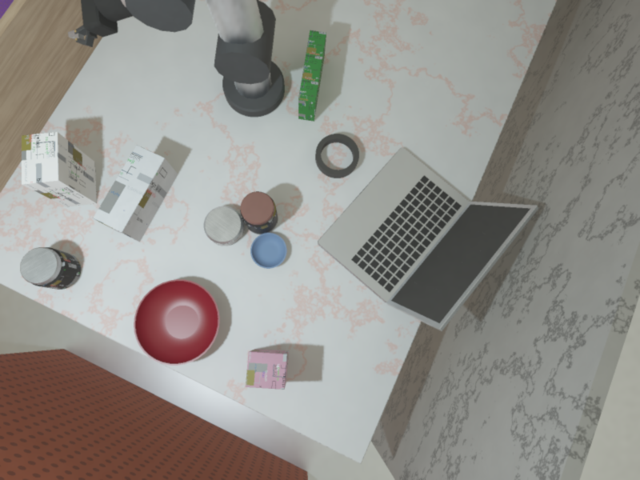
Of the point at [439, 183] and the jar seen at [50, 268], the shallower in depth is the jar seen at [50, 268].
Of the bowl seen at [176, 322] and the point at [484, 181], the camera is farther from the point at [484, 181].
In the real scene, the jar seen at [50, 268] and the box seen at [58, 170] are separated by 194 millimeters, point to point.
From the can seen at [224, 226] to the bowl seen at [176, 322] it is 231 millimeters.
Looking at the point at [535, 467] and the point at [390, 303], what sits nearer the lens is the point at [535, 467].
The point at [439, 183] lies at a distance from the point at [371, 337] of about 384 millimeters.
The camera sees the box seen at [58, 170] at a depth of 851 millimeters.
The scene depth at the point at [371, 337] is 975 millimeters.
